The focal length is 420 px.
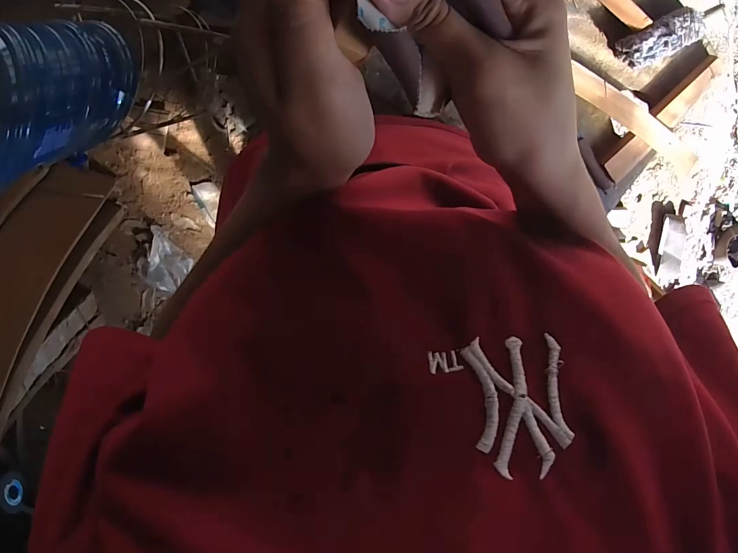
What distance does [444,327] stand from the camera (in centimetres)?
15.5

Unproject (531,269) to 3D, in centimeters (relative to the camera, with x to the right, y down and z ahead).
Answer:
(6.9, -0.4, 16.7)

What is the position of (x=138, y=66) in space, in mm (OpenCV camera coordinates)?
(-418, -398, 605)

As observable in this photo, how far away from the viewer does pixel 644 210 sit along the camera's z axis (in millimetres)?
1358

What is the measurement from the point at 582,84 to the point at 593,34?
0.366 feet

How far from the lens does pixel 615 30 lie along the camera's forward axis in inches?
20.29

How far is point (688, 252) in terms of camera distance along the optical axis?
1474 mm

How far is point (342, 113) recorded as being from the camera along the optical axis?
5.49 inches

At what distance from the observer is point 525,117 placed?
14.0cm

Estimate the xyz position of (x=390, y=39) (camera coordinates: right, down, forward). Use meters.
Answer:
(0.010, -0.115, 0.177)

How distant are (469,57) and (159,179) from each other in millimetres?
1409

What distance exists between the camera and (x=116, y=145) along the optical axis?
48.33 inches

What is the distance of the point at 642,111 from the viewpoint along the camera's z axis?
1.807 ft

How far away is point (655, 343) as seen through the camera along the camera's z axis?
0.476 ft
